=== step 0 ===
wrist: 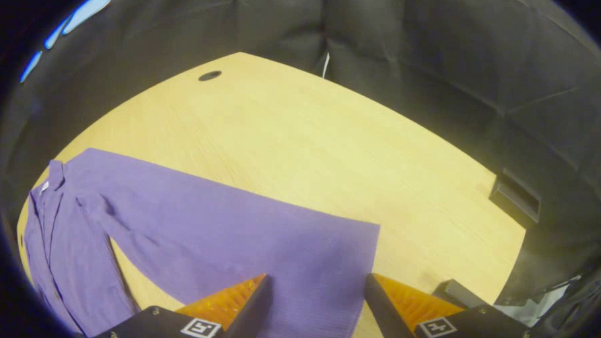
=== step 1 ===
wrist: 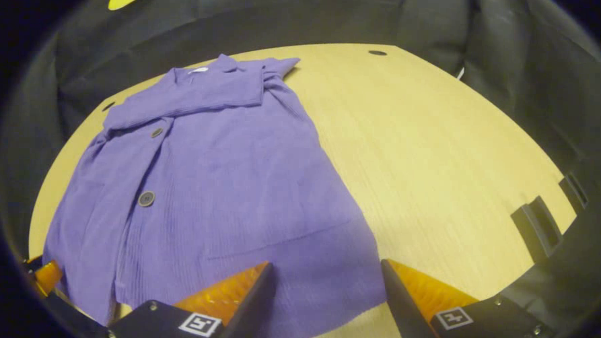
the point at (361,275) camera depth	12.6 cm
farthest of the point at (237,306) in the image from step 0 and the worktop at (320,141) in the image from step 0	the worktop at (320,141) in the image from step 0
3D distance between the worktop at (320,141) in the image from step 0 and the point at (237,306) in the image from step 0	19.8 cm
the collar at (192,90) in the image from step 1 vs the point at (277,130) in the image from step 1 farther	the collar at (192,90) in the image from step 1
